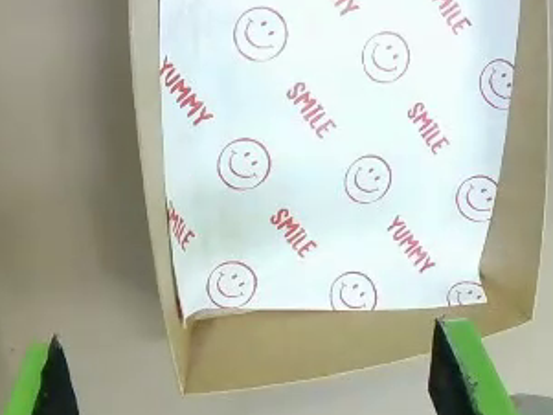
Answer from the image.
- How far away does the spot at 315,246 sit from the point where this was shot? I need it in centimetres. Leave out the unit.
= 23.8
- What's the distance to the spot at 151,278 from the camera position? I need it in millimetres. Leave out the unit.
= 232
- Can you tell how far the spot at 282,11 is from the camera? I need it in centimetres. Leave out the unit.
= 20.9
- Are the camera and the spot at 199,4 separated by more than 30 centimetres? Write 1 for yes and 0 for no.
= 0
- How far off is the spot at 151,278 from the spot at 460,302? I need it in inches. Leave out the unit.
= 4.5
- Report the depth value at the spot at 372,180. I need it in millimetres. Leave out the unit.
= 235
